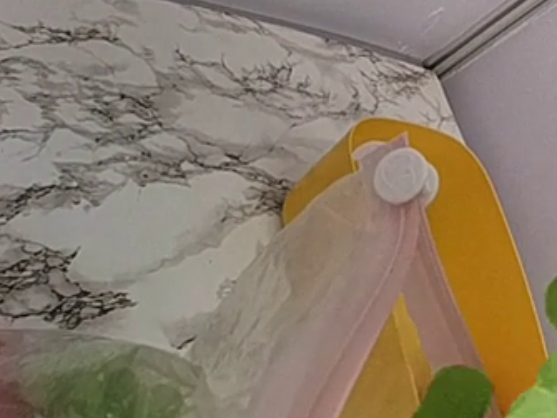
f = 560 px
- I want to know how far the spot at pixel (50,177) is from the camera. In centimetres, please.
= 40.0
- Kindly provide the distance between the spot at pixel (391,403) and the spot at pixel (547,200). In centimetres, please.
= 49.1
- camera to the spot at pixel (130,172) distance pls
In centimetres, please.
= 44.5
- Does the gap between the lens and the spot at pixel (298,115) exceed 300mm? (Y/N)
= Y
